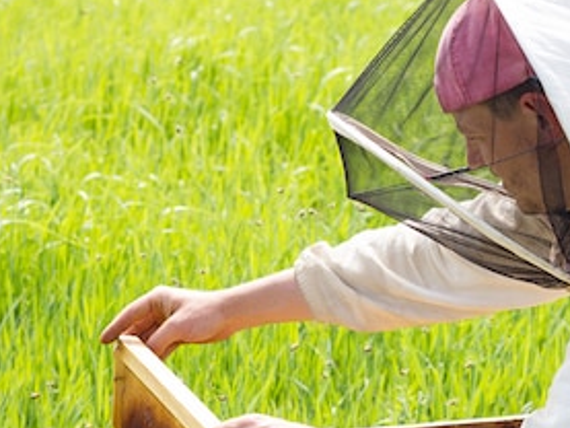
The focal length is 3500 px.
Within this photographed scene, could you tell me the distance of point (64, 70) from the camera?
14073mm

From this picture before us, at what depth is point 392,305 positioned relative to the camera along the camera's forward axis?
653 centimetres

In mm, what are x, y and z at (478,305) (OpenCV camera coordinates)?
(359, 170, 6489)

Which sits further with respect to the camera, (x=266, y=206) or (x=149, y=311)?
(x=266, y=206)

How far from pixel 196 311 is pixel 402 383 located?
2.73m

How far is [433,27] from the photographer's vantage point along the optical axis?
560cm

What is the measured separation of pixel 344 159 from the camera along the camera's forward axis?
600 centimetres

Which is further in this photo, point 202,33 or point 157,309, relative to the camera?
point 202,33

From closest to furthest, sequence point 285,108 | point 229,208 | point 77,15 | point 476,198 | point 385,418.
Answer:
point 476,198, point 385,418, point 229,208, point 285,108, point 77,15

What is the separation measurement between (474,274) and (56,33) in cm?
863

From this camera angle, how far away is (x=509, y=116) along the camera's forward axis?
5202mm

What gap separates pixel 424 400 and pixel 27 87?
15.6 feet

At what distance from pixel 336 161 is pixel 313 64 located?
1.72 meters

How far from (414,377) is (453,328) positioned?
0.54m

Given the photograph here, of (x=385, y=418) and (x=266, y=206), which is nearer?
(x=385, y=418)

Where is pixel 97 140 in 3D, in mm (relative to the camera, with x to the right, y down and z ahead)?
(-680, -265, 12707)

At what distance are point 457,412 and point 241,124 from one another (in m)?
4.37

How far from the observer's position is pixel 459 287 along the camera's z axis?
21.2 feet

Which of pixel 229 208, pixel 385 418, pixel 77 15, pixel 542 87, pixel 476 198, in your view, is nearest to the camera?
pixel 542 87

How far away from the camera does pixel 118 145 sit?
12736 millimetres

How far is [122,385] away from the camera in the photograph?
22.1 feet

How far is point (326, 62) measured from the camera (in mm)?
14371

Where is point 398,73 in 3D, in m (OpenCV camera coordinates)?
(0.19, -0.23, 5.75)
